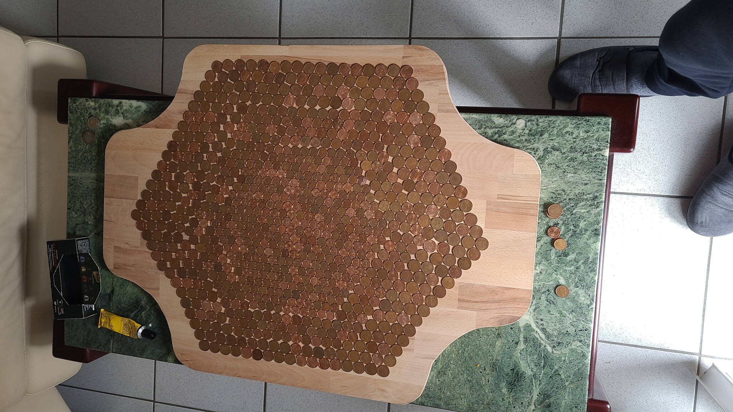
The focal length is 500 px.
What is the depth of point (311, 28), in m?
1.213
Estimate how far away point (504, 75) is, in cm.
113.1
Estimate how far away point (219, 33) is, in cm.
125.4
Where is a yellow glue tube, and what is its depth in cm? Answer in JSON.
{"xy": [124, 325], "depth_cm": 87.6}
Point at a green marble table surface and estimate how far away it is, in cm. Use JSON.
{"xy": [476, 355], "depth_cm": 78.6}
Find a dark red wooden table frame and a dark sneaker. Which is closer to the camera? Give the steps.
Dark red wooden table frame: at (586, 105), depth ≈ 75.4 cm
Dark sneaker: at (603, 72), depth ≈ 101.2 cm
Depths: 75.4 < 101.2
Closer: dark red wooden table frame
